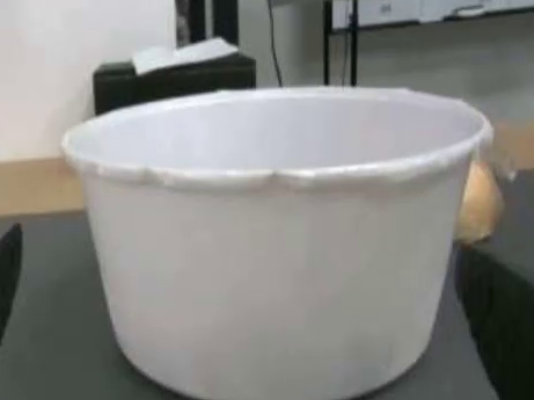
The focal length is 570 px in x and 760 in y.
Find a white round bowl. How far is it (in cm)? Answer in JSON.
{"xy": [272, 226], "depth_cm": 23.0}
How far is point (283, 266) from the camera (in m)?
0.237
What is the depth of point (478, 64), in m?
3.006
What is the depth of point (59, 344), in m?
0.343
